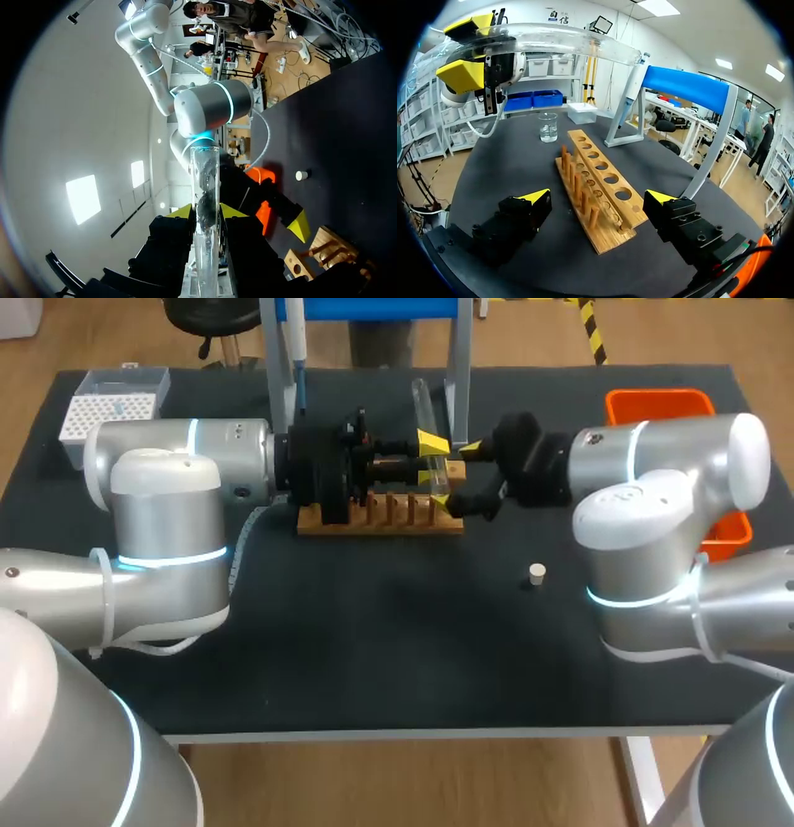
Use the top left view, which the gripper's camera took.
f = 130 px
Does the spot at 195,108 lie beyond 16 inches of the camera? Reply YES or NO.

NO

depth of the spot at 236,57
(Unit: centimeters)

299.8 centimeters

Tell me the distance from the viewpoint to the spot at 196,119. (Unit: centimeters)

23.4 centimeters

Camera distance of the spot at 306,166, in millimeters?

244 millimeters

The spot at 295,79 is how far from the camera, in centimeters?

102.3 centimeters

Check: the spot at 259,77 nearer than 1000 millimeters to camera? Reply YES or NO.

NO

